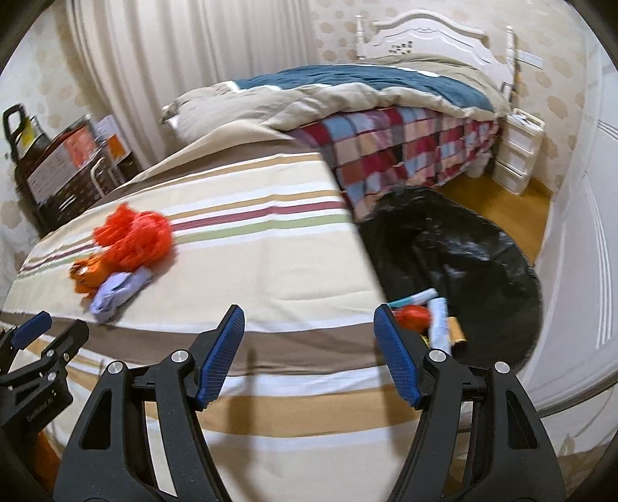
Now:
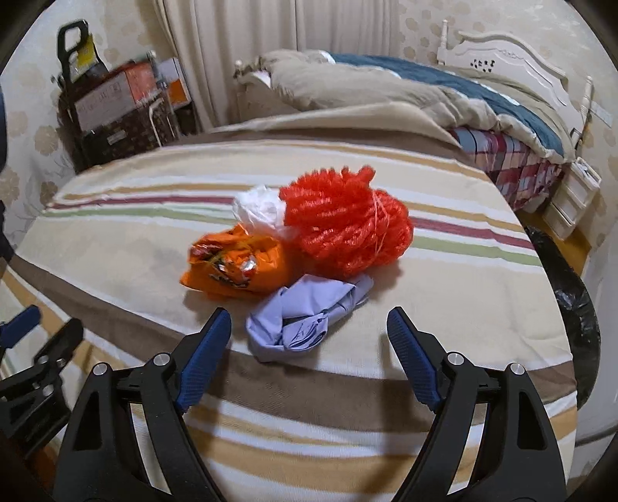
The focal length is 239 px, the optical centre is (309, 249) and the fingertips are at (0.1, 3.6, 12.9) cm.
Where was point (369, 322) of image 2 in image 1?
[147, 296]
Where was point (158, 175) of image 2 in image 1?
[82, 231]
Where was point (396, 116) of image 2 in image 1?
[224, 136]
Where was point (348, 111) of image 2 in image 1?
[190, 147]
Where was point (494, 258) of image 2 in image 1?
[265, 230]
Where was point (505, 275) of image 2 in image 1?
[269, 243]
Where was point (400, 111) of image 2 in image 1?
[227, 130]
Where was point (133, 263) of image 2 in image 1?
[62, 290]
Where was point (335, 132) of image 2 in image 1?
[189, 166]
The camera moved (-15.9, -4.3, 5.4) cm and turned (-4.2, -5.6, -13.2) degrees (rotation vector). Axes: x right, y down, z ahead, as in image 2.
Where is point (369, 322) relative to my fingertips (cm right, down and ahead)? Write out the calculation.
Match in image 1: (147, 296)
Lens distortion: too large to triangulate
Depth: about 12.5 cm
Right of the camera: about 3.3 cm
Down from the camera: about 4.1 cm
Offset = (right, down, depth) - fingertips = (3.3, 4.1, 12.5) - (0.1, 3.6, 12.9) = (3.2, 0.5, -0.4) cm
If I closed now, would that point be between the fingertips? maybe
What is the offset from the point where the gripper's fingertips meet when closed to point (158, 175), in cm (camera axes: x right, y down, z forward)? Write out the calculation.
Match in image 1: (82, 231)
Lens distortion: too large to triangulate
Depth: about 24.4 cm
Right of the camera: about -18.9 cm
Down from the camera: about -9.2 cm
Offset = (right, down, depth) - fingertips = (-18.9, -9.2, 24.4) - (0.1, 3.6, 12.9) = (-19.0, -12.8, 11.5) cm
If I closed now, would that point be between the fingertips? no
